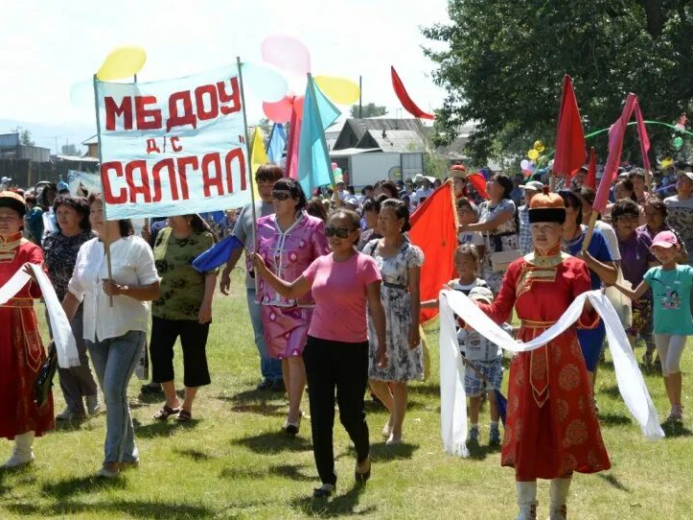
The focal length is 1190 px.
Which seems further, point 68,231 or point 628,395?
point 68,231

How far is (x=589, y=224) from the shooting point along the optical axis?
8.77 m

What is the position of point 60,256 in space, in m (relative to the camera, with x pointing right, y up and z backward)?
(-2.41, 0.03, -10.03)

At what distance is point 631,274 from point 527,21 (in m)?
27.7

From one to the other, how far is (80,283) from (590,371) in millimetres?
3732

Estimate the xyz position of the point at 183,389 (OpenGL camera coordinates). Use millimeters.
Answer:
(-1604, -1269, -11682)

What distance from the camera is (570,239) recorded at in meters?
9.10

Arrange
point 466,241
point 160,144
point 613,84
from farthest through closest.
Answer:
1. point 613,84
2. point 466,241
3. point 160,144

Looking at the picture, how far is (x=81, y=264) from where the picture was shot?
8.03 m

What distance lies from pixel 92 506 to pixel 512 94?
113 feet

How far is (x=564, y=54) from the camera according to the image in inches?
1426

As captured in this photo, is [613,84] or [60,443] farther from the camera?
[613,84]

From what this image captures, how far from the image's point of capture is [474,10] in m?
41.2

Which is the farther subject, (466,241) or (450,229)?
(466,241)

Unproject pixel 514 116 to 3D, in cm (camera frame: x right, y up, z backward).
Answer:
(569, 486, -4024)

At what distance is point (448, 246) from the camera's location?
10929mm

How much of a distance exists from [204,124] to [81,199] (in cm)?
206

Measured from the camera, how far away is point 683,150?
58.3 m

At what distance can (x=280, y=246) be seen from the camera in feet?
29.3

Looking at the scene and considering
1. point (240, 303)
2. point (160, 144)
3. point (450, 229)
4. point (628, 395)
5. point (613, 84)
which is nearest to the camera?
point (628, 395)

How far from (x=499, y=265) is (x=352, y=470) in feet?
15.3

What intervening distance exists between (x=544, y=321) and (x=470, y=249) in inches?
94.6

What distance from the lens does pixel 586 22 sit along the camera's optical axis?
35.7 metres
